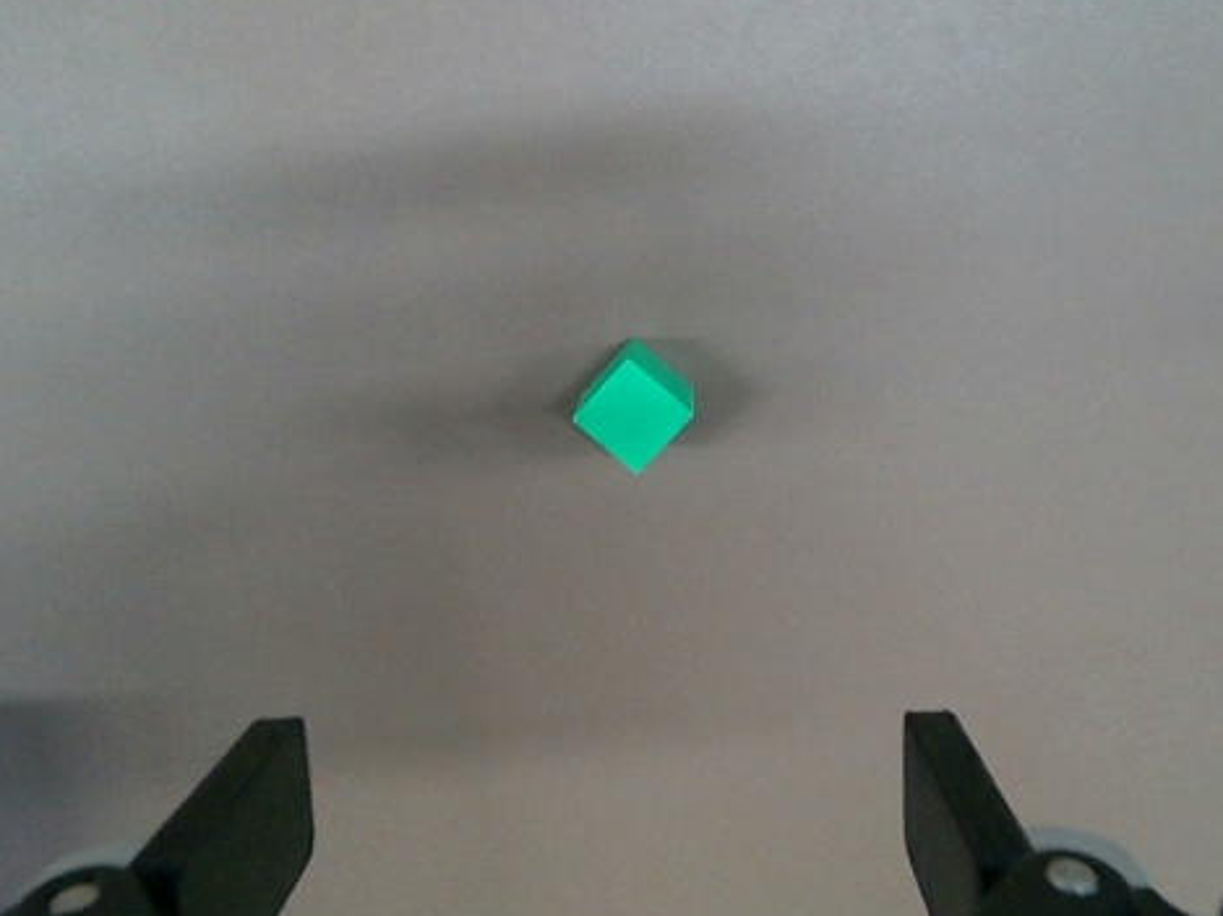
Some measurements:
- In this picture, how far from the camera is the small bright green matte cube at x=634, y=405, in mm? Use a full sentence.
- The camera is separated from the small bright green matte cube at x=634, y=405 by 402 millimeters.
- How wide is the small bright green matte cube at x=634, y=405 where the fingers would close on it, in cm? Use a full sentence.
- The real-world width of the small bright green matte cube at x=634, y=405 is close to 4 centimeters.
